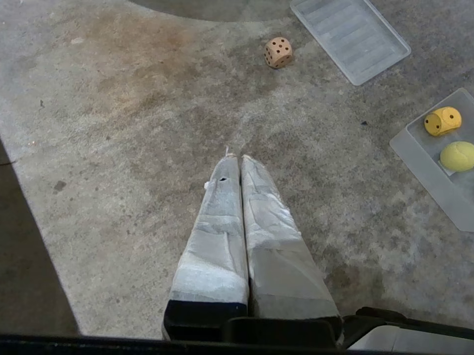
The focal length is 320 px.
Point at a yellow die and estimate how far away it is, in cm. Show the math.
Pixel: (443, 120)
Endpoints: (437, 109), (447, 132)
Apparent span = sqrt((447 - 437)**2 + (132 - 109)**2) = 25 px
Actual span ~ 5.6 cm
Depth = focal length * actual span / apparent span = 320 * 5.6 / 25 = 71.7 cm
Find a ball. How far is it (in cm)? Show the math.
Pixel: (461, 153)
Endpoints: (459, 141), (459, 171)
Apparent span = 171 - 141 = 30 px
Actual span ~ 6.4 cm
Depth = focal length * actual span / apparent span = 320 * 6.4 / 30 = 68.3 cm
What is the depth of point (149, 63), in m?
0.737
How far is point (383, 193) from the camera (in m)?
0.699
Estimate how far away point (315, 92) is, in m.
0.748
